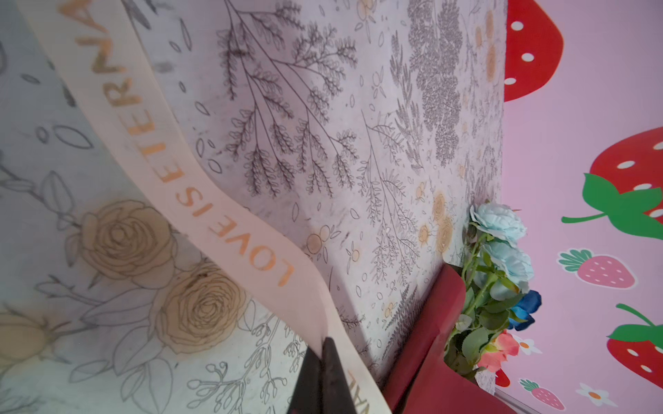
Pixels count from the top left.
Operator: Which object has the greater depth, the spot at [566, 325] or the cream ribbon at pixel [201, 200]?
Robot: The spot at [566, 325]
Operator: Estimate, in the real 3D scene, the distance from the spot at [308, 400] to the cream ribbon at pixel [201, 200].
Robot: Roughly 7.9 centimeters
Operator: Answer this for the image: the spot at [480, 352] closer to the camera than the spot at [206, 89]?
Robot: Nope
